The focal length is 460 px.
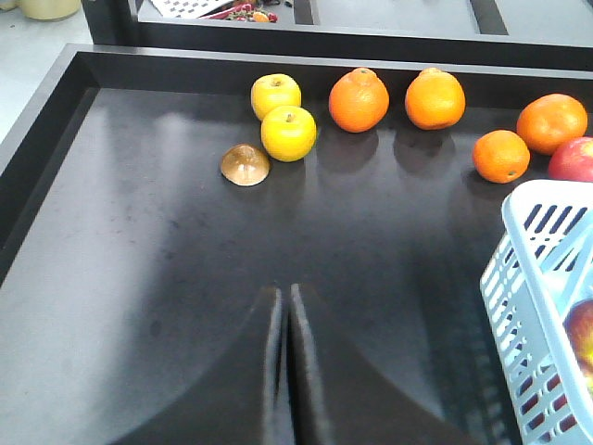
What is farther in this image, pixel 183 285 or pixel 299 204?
pixel 299 204

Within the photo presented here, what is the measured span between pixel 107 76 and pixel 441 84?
0.53m

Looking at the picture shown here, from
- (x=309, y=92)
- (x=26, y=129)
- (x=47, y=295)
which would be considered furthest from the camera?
(x=309, y=92)

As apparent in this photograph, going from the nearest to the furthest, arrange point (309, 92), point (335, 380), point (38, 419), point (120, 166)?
point (335, 380) < point (38, 419) < point (120, 166) < point (309, 92)

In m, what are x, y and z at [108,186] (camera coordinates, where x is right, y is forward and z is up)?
(-0.240, 0.628, 0.022)

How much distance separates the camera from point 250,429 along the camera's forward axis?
60mm

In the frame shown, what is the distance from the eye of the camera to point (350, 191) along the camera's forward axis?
25.56 inches

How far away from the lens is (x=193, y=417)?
0.07 metres

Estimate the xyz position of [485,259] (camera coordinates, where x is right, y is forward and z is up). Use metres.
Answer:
(0.253, 0.585, -0.071)

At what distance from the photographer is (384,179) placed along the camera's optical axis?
669 millimetres

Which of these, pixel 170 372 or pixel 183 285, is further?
pixel 183 285

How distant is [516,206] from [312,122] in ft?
0.99

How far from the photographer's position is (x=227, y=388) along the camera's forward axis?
7.2 cm

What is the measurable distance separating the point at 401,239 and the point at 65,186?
45.3cm

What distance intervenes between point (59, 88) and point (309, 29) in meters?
0.42

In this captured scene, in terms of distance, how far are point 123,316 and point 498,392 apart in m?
0.40

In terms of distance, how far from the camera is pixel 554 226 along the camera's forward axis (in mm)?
513

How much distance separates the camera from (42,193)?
2.015ft

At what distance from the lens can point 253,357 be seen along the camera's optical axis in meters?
0.08

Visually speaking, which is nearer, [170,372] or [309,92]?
[170,372]

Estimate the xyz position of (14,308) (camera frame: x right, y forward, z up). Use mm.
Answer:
(-294, 503, -114)

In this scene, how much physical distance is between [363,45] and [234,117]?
27.6 cm

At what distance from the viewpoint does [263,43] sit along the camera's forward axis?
2.706 feet
